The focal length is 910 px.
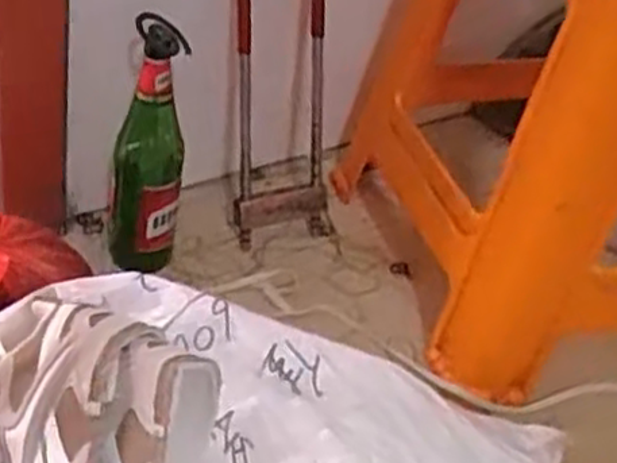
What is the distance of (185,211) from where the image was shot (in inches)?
40.36

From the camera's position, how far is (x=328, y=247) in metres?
1.04

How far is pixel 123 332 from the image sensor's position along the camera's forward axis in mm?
581

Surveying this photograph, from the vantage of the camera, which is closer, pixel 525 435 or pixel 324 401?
pixel 324 401

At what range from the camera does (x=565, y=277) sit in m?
0.88

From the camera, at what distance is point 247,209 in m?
1.02

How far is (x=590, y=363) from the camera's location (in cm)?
99.7

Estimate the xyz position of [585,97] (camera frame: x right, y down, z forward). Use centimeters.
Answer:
(21.9, -11.2, 80.4)

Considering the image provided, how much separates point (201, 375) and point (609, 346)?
0.55 m

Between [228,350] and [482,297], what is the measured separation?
268mm

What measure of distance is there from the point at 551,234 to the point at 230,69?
0.45m

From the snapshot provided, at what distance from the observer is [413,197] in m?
1.06

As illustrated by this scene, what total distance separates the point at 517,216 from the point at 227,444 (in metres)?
0.34

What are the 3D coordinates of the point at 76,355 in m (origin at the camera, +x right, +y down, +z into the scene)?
(-0.148, 0.079, 0.568)

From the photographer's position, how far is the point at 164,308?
780 millimetres

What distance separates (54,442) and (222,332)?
24.0 centimetres

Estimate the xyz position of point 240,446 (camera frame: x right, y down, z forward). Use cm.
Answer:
(-5.6, 16.3, 71.9)

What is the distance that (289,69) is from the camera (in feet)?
3.69

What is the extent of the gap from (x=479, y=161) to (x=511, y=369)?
440 mm
